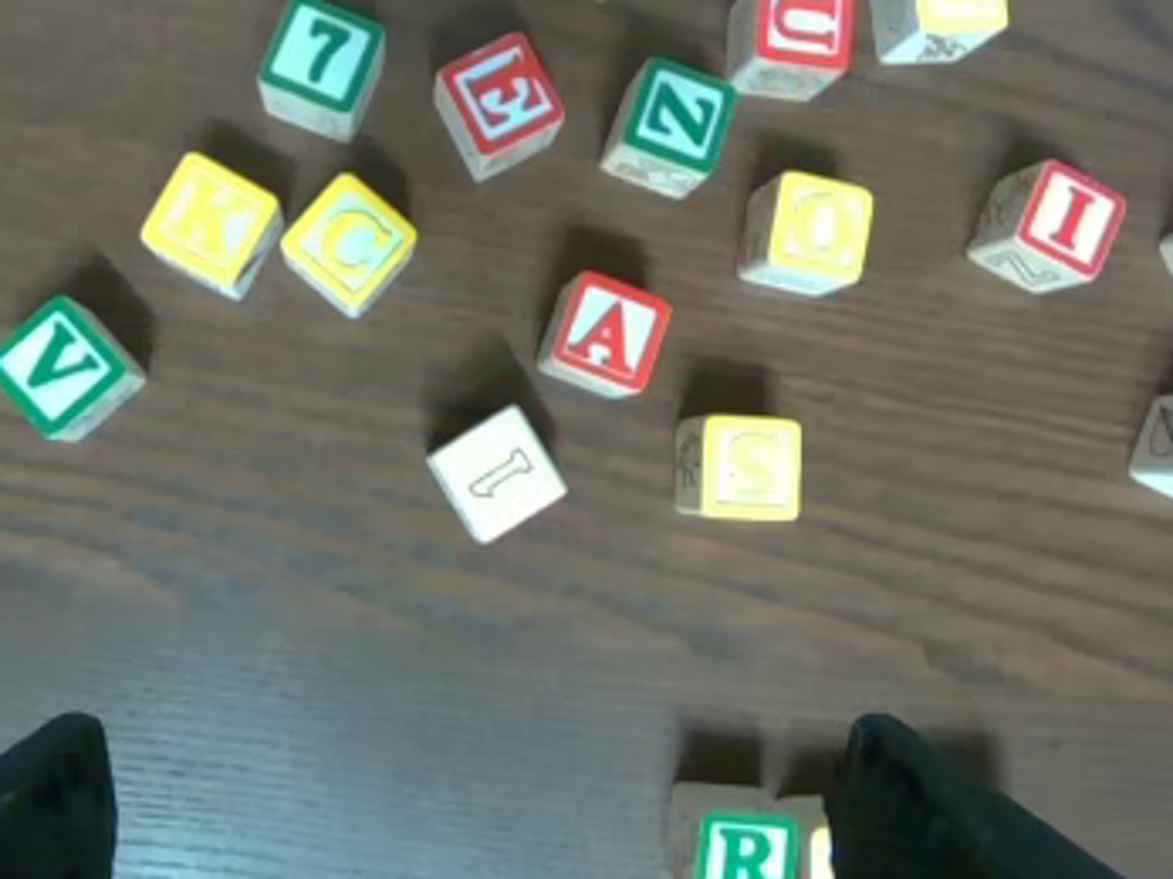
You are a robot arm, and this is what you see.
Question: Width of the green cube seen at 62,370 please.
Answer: Around 3.3 cm across.

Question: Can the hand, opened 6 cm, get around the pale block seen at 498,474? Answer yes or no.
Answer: Yes.

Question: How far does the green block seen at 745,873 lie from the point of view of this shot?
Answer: The green block seen at 745,873 sits about 31.9 cm away.

